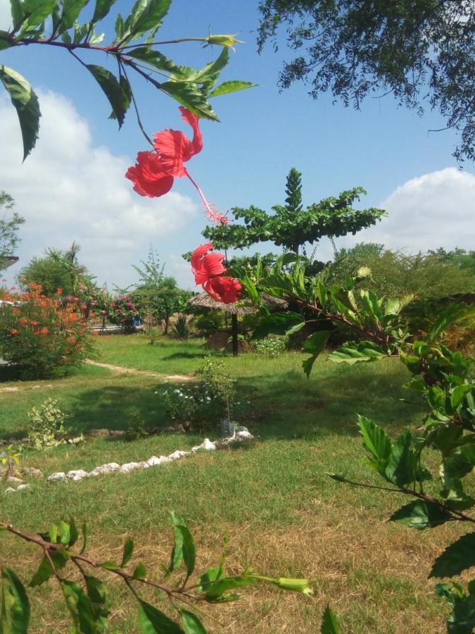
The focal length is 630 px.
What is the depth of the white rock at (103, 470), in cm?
521.9
